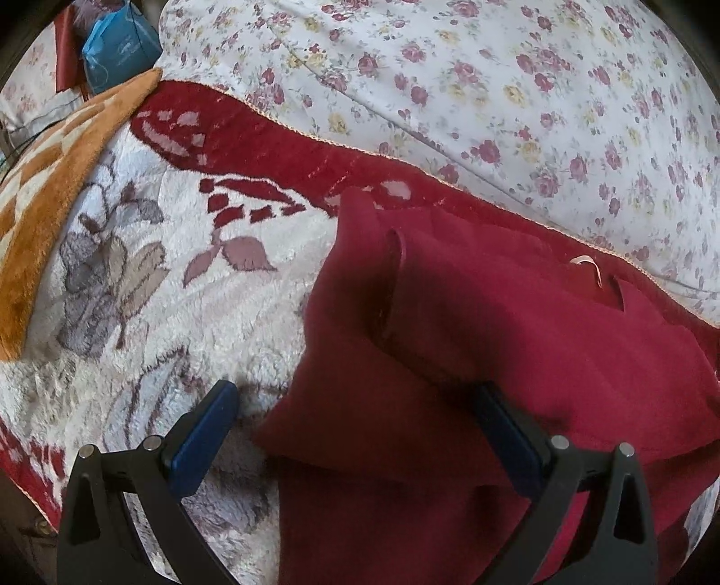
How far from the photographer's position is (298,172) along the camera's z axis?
0.259 m

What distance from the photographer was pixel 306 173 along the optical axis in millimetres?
259

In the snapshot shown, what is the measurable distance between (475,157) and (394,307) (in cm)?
24.4

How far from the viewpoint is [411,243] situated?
0.116m

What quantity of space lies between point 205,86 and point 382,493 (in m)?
0.428

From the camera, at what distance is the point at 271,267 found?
0.585 ft

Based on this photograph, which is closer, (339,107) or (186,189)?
(186,189)

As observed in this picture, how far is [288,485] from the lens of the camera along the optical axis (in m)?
0.090

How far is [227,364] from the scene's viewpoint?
0.130m

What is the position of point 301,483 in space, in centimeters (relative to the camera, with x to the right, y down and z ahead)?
(-2.1, 6.9, 8.8)

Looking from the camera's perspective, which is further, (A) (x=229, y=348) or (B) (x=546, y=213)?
(B) (x=546, y=213)

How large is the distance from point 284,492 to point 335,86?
36.1 cm

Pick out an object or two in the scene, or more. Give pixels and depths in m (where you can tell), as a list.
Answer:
- plain dark-red garment (517, 342)
- orange-and-cream checked throw (41, 216)
- white sheet (498, 64)
- plush blanket (252, 315): 0.150 m

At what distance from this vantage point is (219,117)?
23.6 cm

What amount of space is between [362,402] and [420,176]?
0.816 ft

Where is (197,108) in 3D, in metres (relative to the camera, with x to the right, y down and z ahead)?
(-0.181, -0.220, 0.219)

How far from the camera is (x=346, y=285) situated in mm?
120

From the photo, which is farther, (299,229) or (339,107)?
(339,107)
